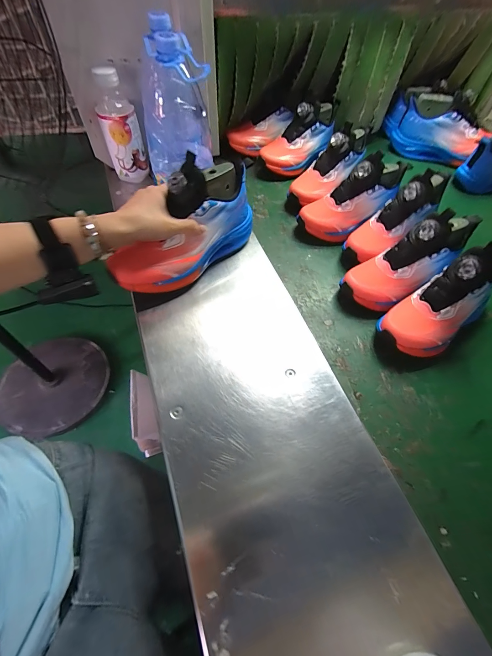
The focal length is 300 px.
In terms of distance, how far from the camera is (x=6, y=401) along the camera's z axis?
1.075 meters

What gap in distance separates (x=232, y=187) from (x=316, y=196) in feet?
0.727

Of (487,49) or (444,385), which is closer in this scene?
(444,385)

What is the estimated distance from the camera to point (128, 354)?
125.7 cm

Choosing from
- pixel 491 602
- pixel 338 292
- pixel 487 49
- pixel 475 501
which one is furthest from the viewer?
pixel 487 49

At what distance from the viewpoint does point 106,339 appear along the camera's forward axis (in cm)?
130.9

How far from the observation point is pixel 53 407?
1.085 meters

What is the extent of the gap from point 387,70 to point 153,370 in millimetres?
853

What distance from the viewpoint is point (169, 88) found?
1.629 feet

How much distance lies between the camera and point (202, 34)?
0.553 m

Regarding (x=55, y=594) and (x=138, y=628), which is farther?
(x=138, y=628)

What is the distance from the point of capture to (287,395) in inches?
15.21

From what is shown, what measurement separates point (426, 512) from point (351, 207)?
51.4 centimetres

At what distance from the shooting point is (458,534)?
12.65 inches

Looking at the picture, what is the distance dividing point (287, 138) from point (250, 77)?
0.138m

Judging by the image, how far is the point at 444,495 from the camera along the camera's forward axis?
1.126ft

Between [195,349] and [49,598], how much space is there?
31.2cm

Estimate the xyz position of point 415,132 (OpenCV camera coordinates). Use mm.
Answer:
(429, -494, 760)

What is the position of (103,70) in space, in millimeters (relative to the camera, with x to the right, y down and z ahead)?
(-234, -423, 508)

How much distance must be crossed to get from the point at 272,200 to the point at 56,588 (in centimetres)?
73.4

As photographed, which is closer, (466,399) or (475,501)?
(475,501)

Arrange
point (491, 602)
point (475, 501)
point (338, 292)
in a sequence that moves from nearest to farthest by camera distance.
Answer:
point (491, 602) < point (475, 501) < point (338, 292)

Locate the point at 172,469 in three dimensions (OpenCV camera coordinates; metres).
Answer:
(-0.082, 0.160, 0.329)
